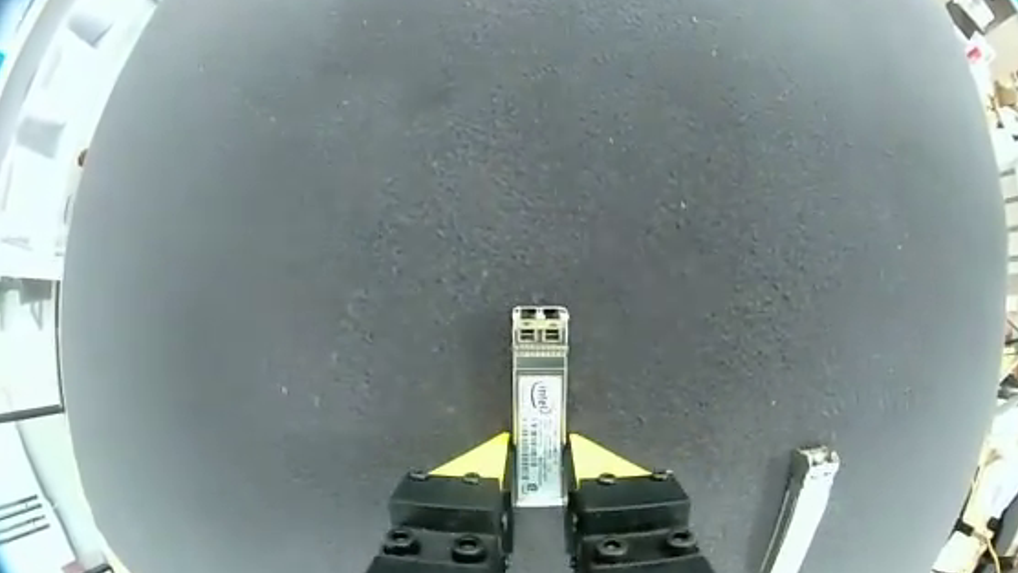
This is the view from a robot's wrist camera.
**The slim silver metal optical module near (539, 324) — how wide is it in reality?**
I'd put it at 14mm.

